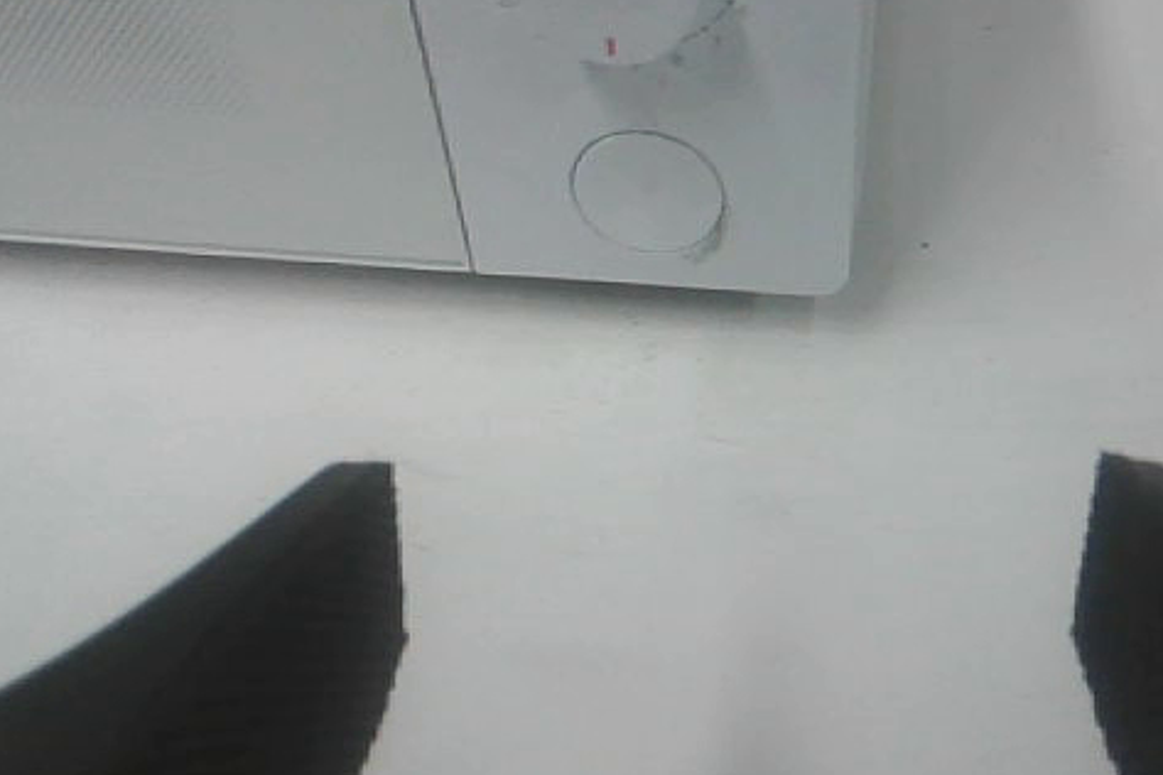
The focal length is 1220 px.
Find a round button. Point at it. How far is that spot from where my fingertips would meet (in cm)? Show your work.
Where the fingertips would meet: pixel (739, 550), depth: about 12.0 cm
Round button: pixel (646, 187), depth: about 27.8 cm
Forward = object depth - fingertip depth = 27.8 - 12.0 = 15.8 cm
Right of the fingertips: about -2.1 cm
Down from the fingertips: about -4.1 cm
Distance = sqrt(forward^2 + right^2 + down^2) = sqrt(15.8^2 + (-2.1)^2 + (-4.1)^2) = 16.5 cm
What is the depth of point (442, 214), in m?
0.293
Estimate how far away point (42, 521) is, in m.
0.268
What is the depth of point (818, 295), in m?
0.321
